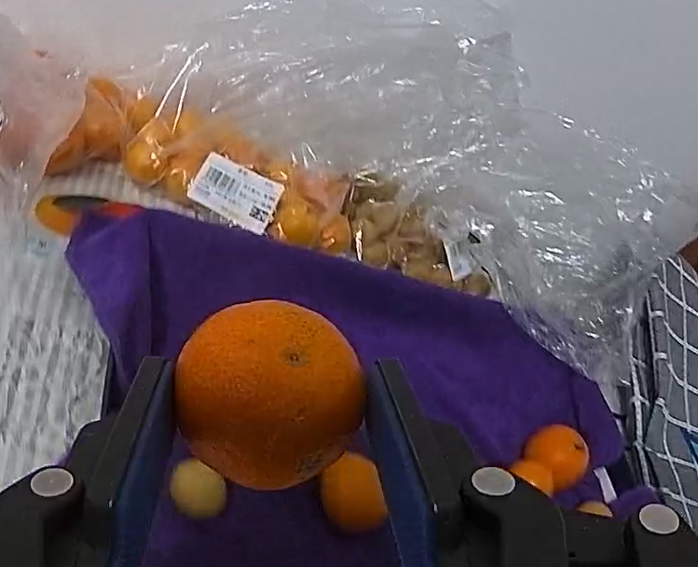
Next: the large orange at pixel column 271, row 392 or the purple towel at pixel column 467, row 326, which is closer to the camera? large orange
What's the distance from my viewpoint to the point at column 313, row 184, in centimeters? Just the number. 40.1
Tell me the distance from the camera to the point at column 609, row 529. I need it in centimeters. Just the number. 7.7
